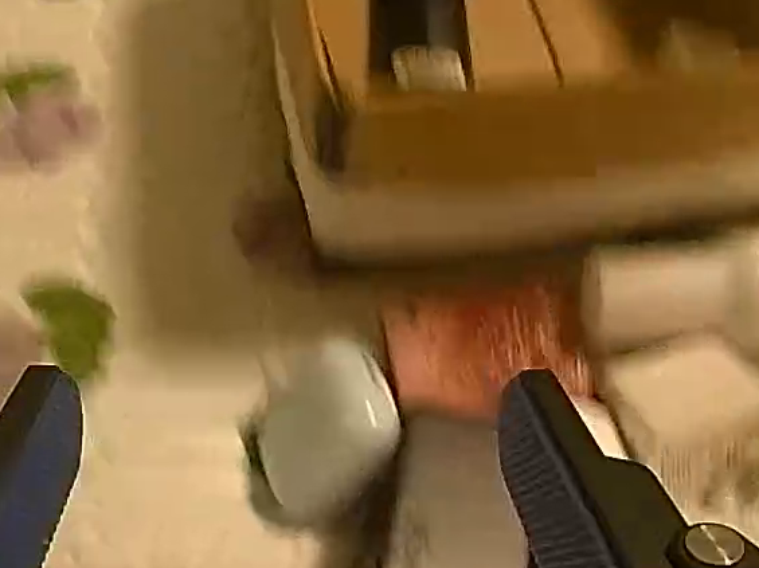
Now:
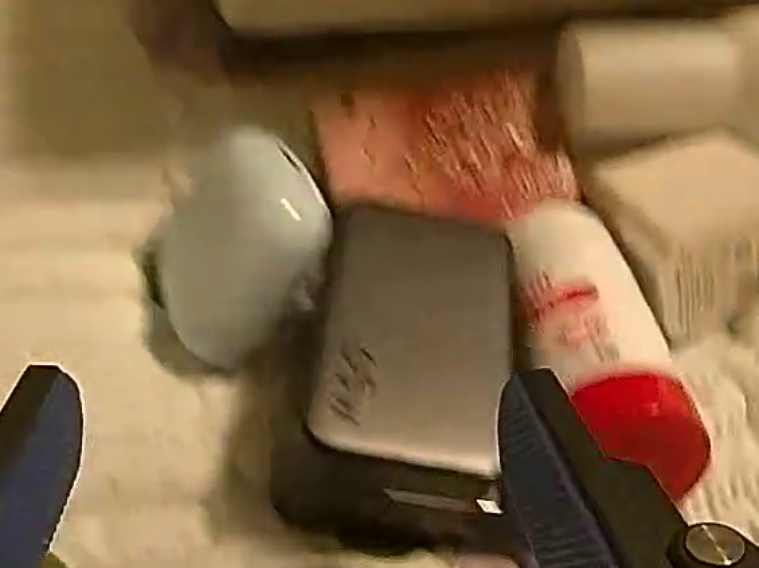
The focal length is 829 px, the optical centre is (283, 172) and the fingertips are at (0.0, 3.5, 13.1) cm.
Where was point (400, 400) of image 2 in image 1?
[448, 553]
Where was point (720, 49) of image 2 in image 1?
[714, 270]
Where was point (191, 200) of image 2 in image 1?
[287, 393]
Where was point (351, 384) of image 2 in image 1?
[412, 543]
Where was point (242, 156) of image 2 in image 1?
[334, 369]
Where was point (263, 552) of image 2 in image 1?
out of view
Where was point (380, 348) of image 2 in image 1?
[434, 513]
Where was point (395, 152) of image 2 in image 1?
[449, 357]
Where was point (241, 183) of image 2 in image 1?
[332, 394]
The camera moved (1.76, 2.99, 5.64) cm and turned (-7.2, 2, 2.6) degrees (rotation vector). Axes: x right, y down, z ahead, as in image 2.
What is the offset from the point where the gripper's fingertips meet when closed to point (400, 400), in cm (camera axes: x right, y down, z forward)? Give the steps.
Same point in image 1: (448, 553)
Lens distortion: too large to triangulate
Depth ≈ 14.8 cm
Right of the camera = (x − centre x) × depth / focal length = (400 − 283) × 14.8 / 829 = 2.1 cm
Down from the camera = (y − centre y) × depth / focal length = (400 − 172) × 14.8 / 829 = 4.1 cm
Offset = (right, down, depth) − fingertips = (2.1, 4.1, 14.8) − (0.0, 3.5, 13.1) = (2.1, 0.6, 1.7) cm
Between the fingers? maybe
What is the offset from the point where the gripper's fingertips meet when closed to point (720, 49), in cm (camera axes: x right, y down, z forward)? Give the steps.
Same point in image 1: (714, 270)
Lens distortion: too large to triangulate
Depth ≈ 21.0 cm
Right of the camera ≈ 12.4 cm
Down from the camera ≈ -3.5 cm
Offset = (right, down, depth) − fingertips = (12.4, -3.5, 21.0) − (0.0, 3.5, 13.1) = (12.4, -7.0, 7.9) cm
Between the fingers? no
